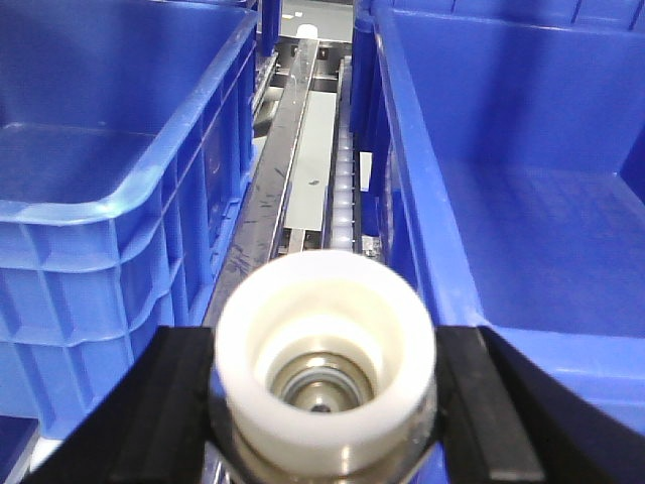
Q1. Distance of the valve near [323, 304] from camera < 20 centimeters?
A: Yes B: No
A1. A

Q2. At what distance from the camera does pixel [357, 436] appear?
A: 1.0 centimeters B: 4.1 centimeters C: 8.2 centimeters D: 2.1 centimeters
A2. C

Q3. Out of pixel [109, 349] and pixel [473, 444], which is closer in?
A: pixel [473, 444] B: pixel [109, 349]
A3. A

Q4. Does pixel [465, 141] fall at a range of less than 90 centimeters from the camera?
A: Yes B: No
A4. A

Q5. Does the camera see pixel [19, 356] from a shorter distance than pixel [164, 97]?
A: No B: Yes
A5. B

Q6. Range to pixel [489, 274]?
A: 45.3 centimeters B: 13.8 centimeters C: 25.0 centimeters D: 82.0 centimeters
A6. A

